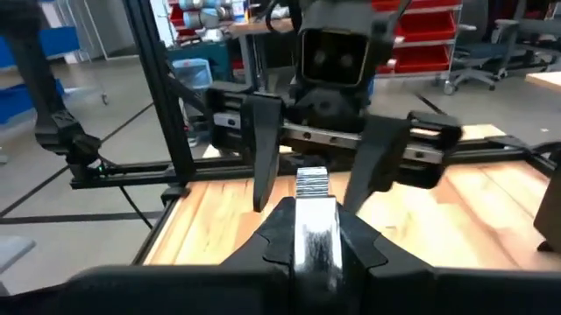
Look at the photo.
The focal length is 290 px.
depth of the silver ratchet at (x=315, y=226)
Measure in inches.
2.8 in
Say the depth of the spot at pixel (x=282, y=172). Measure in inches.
24.7 in
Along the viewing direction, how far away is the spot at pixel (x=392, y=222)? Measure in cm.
47.0 cm
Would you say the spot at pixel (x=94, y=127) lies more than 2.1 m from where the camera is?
yes
